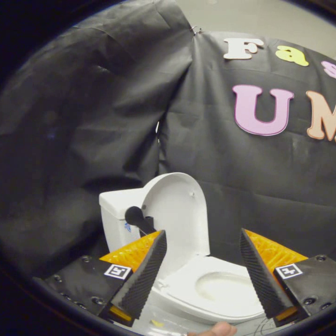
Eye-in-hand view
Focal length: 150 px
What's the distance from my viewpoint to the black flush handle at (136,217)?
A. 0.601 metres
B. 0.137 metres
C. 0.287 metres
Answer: C.
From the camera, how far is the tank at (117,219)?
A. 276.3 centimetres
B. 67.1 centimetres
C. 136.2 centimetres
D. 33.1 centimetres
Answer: D.
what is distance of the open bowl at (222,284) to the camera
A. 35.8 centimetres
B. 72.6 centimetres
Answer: A.
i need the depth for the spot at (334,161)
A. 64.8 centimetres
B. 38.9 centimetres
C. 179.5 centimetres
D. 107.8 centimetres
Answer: B.
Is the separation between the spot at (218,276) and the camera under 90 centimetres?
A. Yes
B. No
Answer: A.
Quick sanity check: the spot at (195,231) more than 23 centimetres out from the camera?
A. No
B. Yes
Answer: B.
